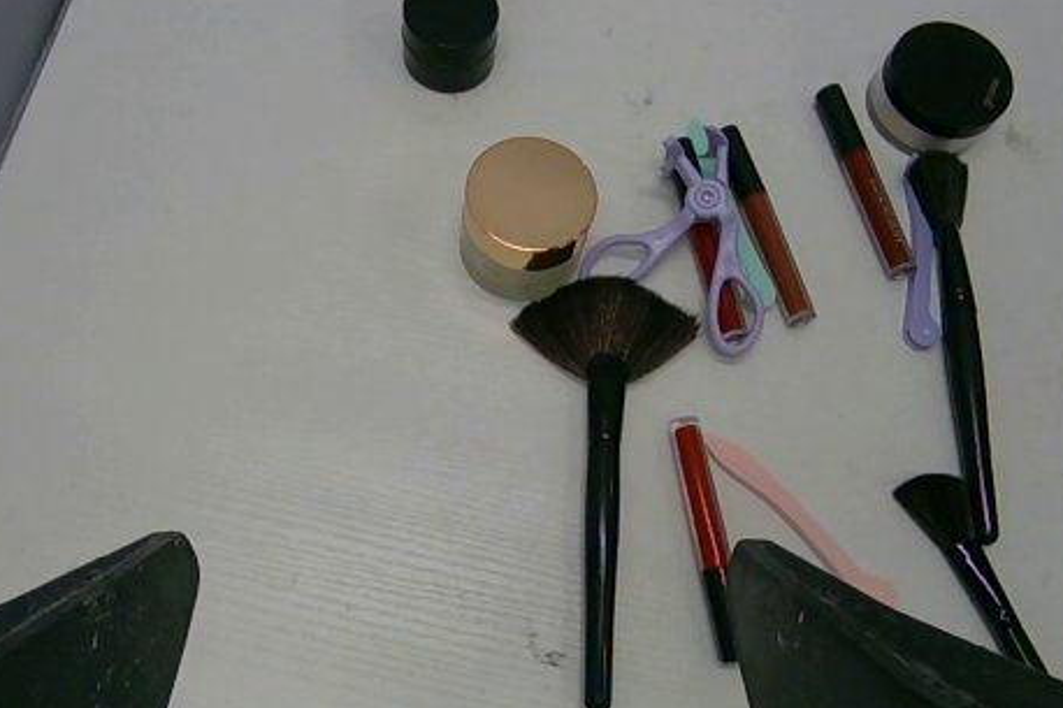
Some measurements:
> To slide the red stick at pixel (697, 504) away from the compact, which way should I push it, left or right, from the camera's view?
right
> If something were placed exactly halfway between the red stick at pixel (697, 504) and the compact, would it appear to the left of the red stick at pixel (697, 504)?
yes
